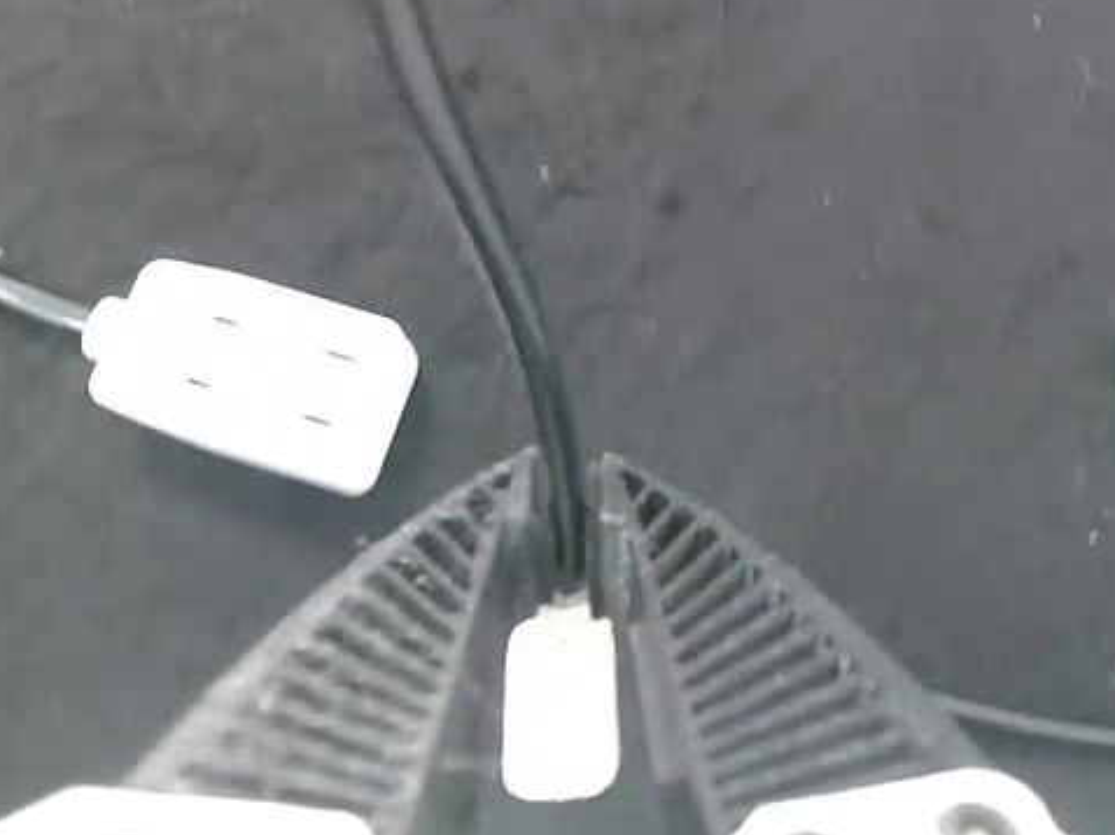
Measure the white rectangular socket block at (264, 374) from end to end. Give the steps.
Physical size ≈ 5.6 cm
Edges: (90, 320), (399, 417)
Apparent size = √((399 - 90)² + (417 - 320)²) = 324 px
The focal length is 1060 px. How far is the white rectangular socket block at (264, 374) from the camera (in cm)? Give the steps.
Distance = focal length × physical size / apparent size = 1060 × 5.6 / 324 = 18.3 cm
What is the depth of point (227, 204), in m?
0.21
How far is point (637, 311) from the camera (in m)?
0.21
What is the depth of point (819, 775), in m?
0.08
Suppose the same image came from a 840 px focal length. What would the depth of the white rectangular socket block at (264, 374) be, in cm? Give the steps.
Distance = focal length × physical size / apparent size = 840 × 5.6 / 324 = 14.5 cm
